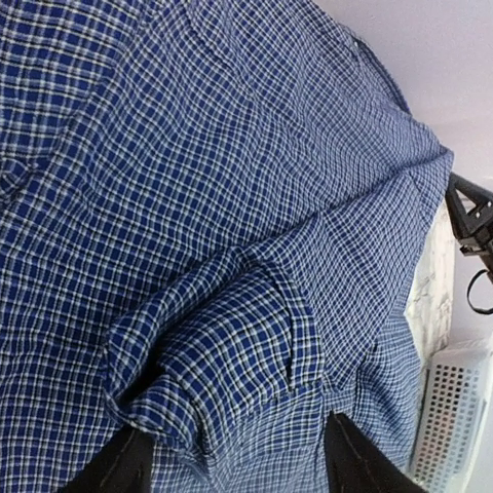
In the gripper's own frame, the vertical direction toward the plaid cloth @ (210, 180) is up.
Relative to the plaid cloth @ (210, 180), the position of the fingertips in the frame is lower.
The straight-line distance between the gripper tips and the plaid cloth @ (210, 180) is 12.2 centimeters.
